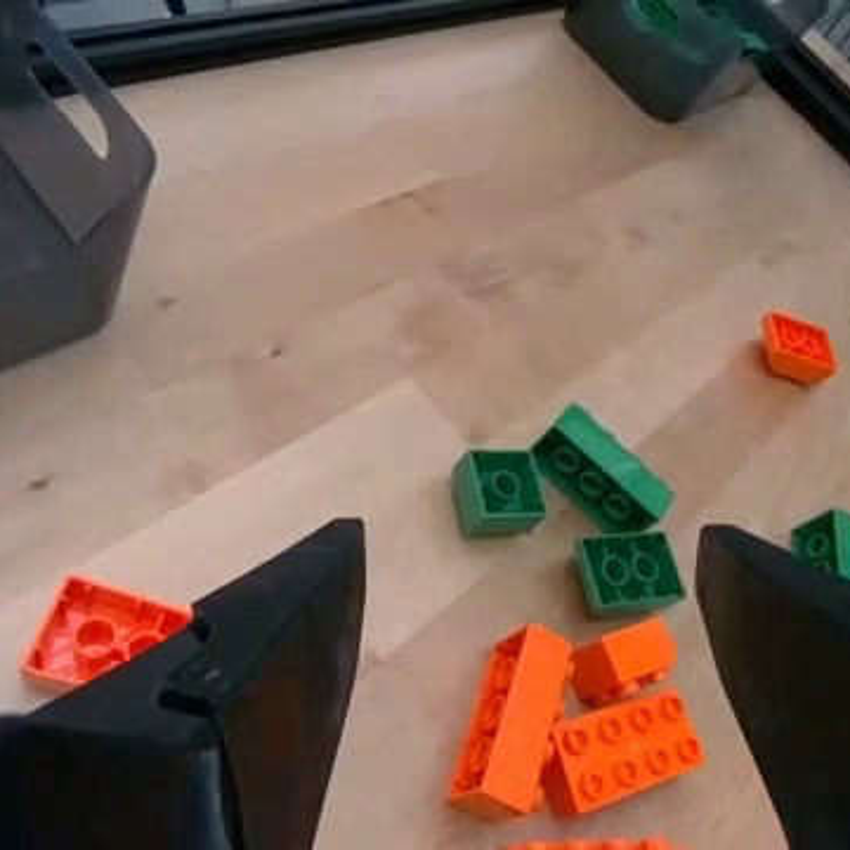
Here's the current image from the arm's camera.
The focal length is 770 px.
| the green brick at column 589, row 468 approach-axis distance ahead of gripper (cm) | 23.5 |
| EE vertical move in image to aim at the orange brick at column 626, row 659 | down |
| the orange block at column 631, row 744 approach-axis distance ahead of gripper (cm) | 14.1 |
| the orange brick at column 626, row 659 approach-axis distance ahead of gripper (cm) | 15.5 |
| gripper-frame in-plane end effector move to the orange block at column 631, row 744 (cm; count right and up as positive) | (5.7, -16.0) |
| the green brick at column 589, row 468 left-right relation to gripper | right |
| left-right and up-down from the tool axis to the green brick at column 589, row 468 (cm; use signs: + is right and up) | (5.0, -8.3) |
